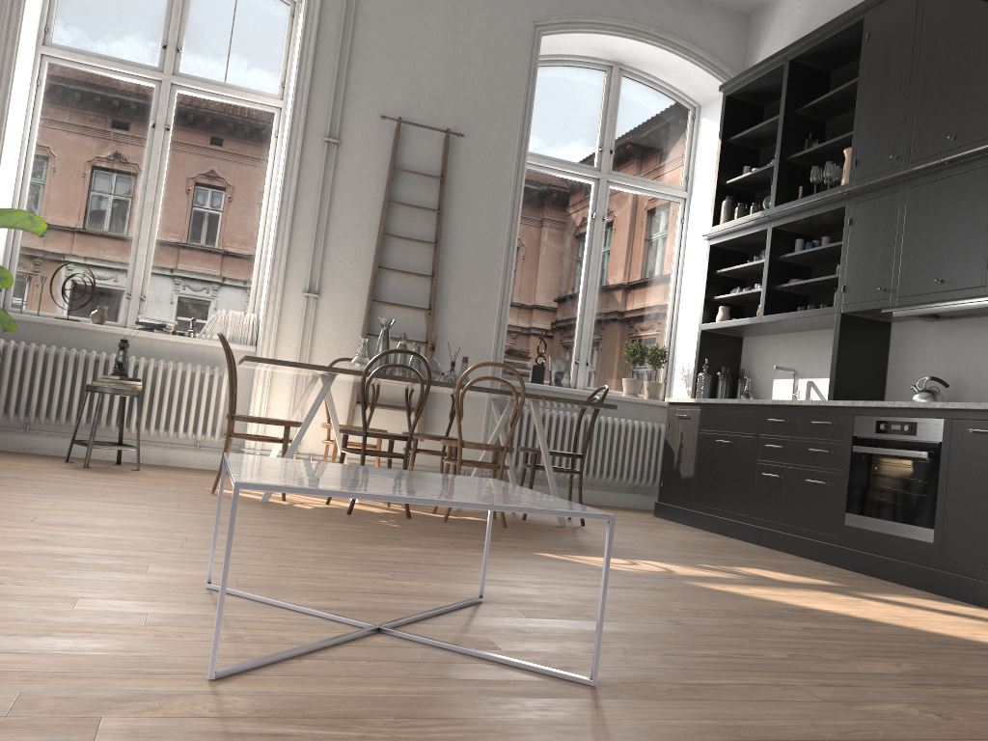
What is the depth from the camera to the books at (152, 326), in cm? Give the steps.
Edges: (135, 325), (174, 327)
Physical size across the view: about 28.1 cm
Size in pixels = sqrt((174 - 135)^2 + (327 - 325)^2) = 39 px
Focal length: about 860 px
Distance = focal length * physical size / size in pixels = 860 * 28.1 / 39 = 619.6 cm
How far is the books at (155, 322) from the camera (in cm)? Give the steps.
Edges: (136, 320), (174, 323)
Physical size across the view: about 28.0 cm
Size in pixels = sqrt((174 - 136)^2 + (323 - 320)^2) = 38 px
Distance = focal length * physical size / size in pixels = 860 * 28.0 / 38 = 633.7 cm
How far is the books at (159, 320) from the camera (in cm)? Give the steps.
Edges: (136, 319), (176, 321)
Physical size across the view: about 29.2 cm
Size in pixels = sqrt((176 - 136)^2 + (321 - 319)^2) = 40 px
Distance = focal length * physical size / size in pixels = 860 * 29.2 / 40 = 627.8 cm
